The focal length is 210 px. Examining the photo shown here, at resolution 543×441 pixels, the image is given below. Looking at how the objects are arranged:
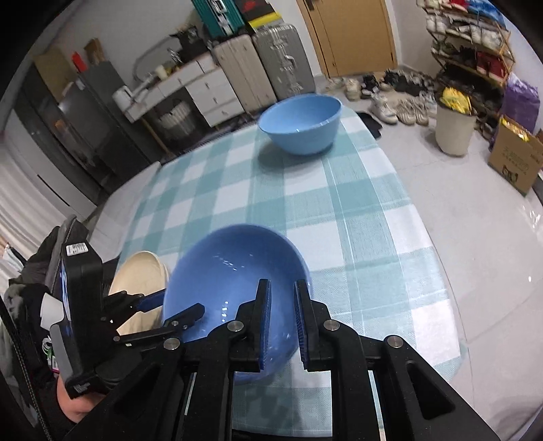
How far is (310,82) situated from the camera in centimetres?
137.1

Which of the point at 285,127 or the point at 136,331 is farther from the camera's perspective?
the point at 285,127

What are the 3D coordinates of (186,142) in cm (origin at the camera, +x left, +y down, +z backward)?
(89.7, -89.1, -170.9)

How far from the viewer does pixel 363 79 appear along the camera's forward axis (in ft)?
4.414

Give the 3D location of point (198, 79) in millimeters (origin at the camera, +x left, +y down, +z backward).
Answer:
(672, -1270, -1246)

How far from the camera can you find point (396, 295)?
0.710 ft

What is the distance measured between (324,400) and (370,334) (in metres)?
0.094

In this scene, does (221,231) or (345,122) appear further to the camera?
(345,122)

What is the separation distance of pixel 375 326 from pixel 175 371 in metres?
0.221

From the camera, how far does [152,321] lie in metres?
0.297

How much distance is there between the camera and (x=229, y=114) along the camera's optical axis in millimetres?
1573

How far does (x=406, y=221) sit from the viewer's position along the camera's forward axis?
259mm

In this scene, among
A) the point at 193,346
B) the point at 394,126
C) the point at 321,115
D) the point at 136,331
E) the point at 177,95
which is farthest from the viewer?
the point at 177,95

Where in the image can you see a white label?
(77, 250)

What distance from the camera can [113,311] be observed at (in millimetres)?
159

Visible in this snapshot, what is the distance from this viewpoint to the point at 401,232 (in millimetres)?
254

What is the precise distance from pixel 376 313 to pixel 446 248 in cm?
63.7

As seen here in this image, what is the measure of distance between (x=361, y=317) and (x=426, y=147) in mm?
1114
